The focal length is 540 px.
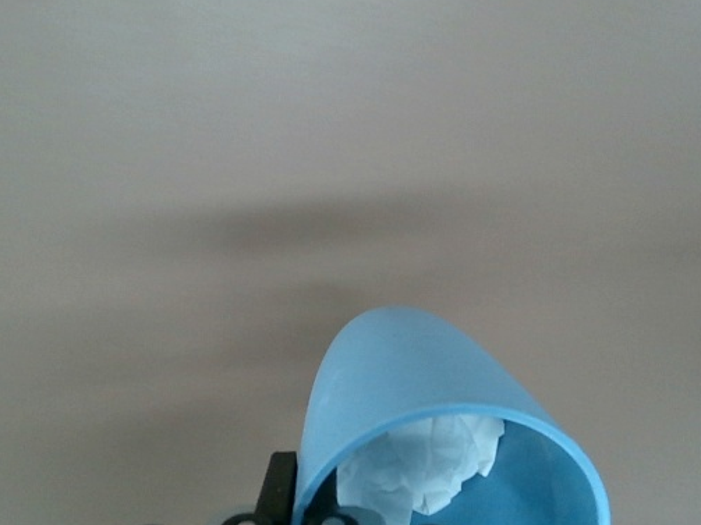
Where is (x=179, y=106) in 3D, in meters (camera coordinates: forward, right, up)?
(0.337, -0.107, 0.097)

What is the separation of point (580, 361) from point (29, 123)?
0.42 metres

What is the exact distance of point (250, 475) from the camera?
42.0 cm

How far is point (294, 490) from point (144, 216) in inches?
10.31

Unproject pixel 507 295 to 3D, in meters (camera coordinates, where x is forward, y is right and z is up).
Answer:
(0.402, 0.116, -0.025)

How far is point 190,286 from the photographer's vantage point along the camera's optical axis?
1.216 feet

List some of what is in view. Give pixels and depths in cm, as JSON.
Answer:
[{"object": "white crumpled wad", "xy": [435, 458], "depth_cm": 17.5}, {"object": "cup", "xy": [443, 398], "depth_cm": 12.9}]

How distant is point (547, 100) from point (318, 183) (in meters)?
0.16

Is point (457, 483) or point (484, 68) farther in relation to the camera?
point (484, 68)

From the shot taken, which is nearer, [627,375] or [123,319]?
[123,319]

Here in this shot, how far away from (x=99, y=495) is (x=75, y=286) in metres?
0.17

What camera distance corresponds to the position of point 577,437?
448 mm

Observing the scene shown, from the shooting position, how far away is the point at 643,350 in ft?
1.41

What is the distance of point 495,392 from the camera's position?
137mm

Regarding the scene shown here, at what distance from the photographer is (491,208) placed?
0.38 meters

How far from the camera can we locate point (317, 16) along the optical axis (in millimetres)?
332

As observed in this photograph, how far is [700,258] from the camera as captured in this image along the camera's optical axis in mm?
412

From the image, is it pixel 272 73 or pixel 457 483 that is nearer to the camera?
pixel 457 483
